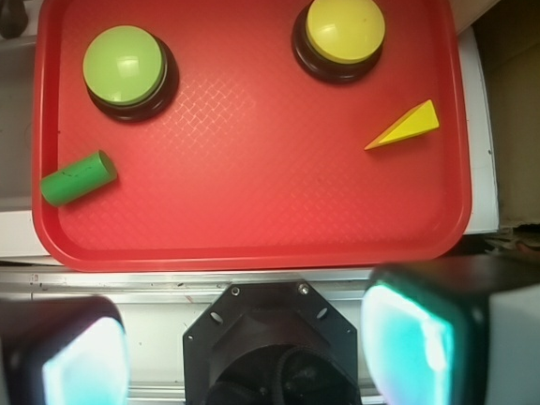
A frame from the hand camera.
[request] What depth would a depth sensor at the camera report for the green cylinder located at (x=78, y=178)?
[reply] 250 mm
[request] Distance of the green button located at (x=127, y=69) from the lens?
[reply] 255 mm
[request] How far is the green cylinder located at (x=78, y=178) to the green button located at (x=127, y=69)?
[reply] 103 mm
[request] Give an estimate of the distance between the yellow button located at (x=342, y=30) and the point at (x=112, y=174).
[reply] 238 mm
